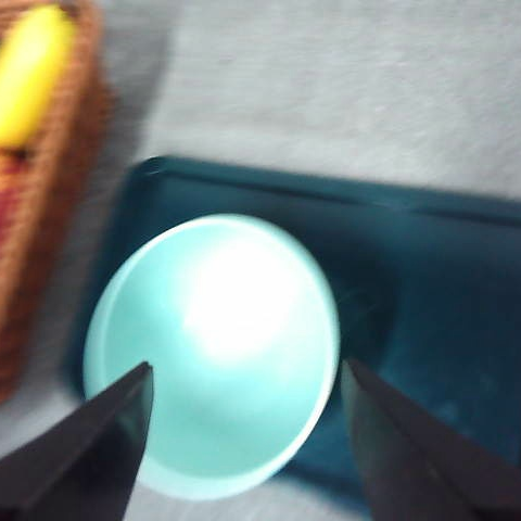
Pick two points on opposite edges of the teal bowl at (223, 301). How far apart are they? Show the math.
True span ≈ 12.7 cm
Opposite edges: (148, 242), (284, 462)
Span in the image = √((284 - 148)² + (462 - 242)²) = 259 px
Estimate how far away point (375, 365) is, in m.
0.249
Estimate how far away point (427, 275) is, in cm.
24.9
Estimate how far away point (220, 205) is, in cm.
30.4
